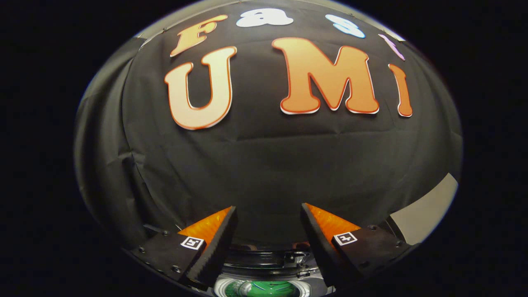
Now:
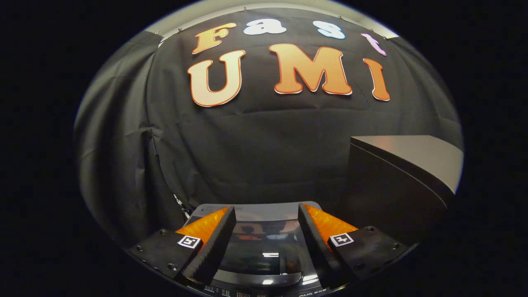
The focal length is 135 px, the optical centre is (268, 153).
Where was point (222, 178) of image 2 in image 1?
[219, 209]
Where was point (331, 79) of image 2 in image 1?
[356, 92]
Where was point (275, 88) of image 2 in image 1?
[282, 104]
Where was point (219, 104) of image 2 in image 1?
[205, 127]
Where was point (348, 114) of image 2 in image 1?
[371, 140]
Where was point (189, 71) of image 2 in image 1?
[166, 79]
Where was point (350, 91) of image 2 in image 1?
[377, 109]
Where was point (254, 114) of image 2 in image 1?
[252, 142]
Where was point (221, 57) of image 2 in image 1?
[204, 59]
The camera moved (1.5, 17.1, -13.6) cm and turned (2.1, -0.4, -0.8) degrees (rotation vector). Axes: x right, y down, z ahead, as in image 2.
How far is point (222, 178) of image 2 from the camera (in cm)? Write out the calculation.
Match in image 1: (219, 209)
Lens distortion: too large to triangulate
Estimated depth ≈ 70.4 cm
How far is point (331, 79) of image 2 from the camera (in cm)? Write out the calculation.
Match in image 1: (356, 92)
Lens distortion: too large to triangulate
Estimated depth ≈ 48.8 cm
